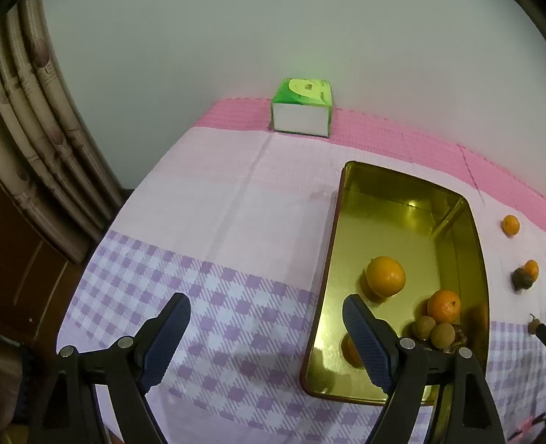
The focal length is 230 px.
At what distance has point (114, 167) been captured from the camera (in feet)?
2.674

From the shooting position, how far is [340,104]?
0.419 meters

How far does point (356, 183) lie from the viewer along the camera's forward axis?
0.267 metres

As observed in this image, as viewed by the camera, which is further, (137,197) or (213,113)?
(213,113)

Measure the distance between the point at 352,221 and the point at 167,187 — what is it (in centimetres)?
24.9

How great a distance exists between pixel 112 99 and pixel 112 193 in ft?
1.637

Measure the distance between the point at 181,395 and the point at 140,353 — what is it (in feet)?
0.471

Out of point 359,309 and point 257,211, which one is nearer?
point 359,309

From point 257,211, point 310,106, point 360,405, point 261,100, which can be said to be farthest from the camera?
point 261,100

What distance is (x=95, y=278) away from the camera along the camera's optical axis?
212mm

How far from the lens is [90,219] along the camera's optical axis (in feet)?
2.571

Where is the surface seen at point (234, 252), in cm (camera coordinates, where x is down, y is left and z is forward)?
(3.1, 4.0, 23.1)

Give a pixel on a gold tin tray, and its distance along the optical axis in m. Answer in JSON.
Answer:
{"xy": [342, 243], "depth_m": 0.234}

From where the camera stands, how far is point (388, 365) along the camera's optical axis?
59 millimetres

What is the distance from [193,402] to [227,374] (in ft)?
0.145

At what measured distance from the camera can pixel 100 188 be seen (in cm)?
81.6

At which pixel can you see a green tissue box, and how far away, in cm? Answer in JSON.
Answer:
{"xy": [301, 108], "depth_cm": 32.4}

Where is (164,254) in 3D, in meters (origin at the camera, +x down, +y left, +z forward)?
(0.035, 0.121, 0.232)

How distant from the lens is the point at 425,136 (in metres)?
0.375
